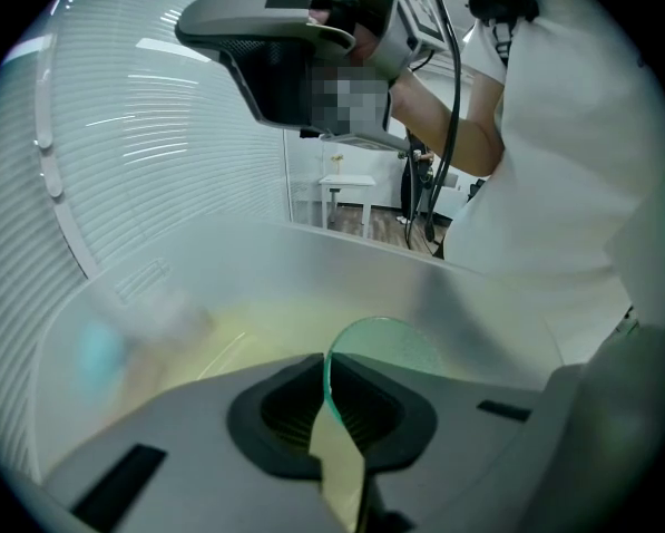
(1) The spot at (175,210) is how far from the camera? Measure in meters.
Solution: 0.365 meters.
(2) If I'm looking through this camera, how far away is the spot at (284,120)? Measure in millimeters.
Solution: 117 millimeters.
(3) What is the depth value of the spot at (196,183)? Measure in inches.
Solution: 16.4 inches.
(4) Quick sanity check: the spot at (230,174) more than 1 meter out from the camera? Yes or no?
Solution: No.
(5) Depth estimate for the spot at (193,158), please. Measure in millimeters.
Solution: 377 millimeters.
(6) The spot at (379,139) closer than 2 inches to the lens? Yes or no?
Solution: No.
